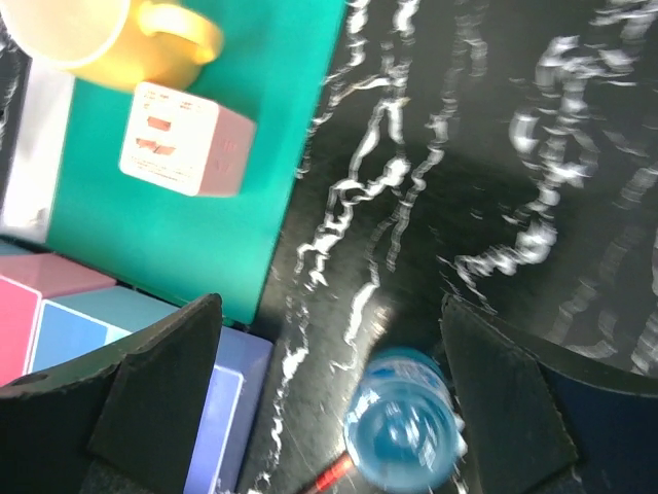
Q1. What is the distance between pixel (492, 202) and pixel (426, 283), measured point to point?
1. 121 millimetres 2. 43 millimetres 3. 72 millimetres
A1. 3

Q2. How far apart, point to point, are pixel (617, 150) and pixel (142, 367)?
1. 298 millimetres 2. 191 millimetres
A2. 1

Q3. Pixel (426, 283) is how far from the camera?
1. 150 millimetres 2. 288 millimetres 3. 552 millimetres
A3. 2

